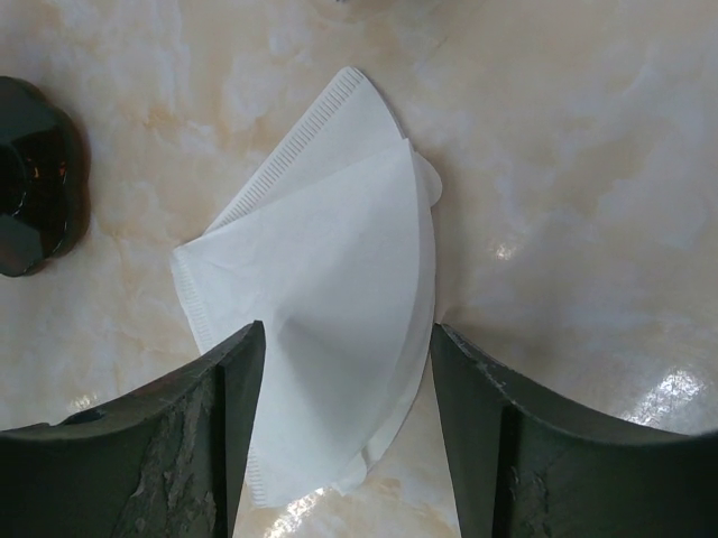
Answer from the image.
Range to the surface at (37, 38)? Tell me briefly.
The camera is separated from the surface at (37, 38) by 21.4 cm.
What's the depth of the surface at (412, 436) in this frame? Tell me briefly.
From where the picture was taken, the surface at (412, 436) is about 16.1 cm away.
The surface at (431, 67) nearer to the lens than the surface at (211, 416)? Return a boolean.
false
